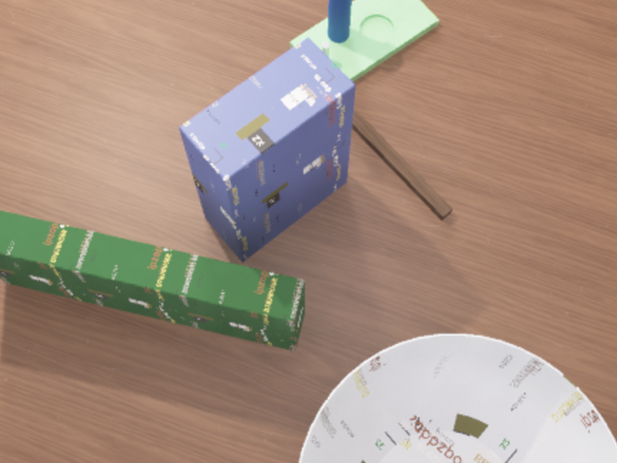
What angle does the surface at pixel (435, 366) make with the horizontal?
65°
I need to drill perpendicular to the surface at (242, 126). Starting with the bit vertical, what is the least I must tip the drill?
0°
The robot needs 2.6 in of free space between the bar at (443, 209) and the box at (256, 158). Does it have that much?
no
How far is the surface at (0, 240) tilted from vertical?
90°
